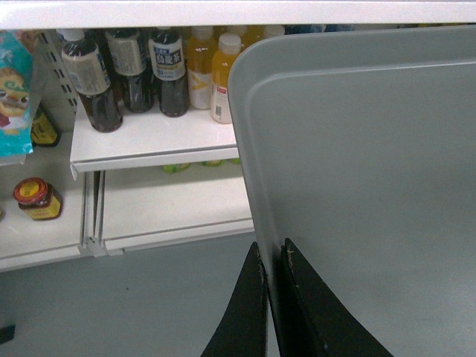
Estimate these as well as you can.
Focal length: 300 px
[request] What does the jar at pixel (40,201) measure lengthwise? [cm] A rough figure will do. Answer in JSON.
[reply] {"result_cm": 12}
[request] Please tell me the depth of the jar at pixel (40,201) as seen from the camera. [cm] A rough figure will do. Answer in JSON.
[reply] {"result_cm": 72}
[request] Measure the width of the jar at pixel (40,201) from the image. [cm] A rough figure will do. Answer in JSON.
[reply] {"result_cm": 8}
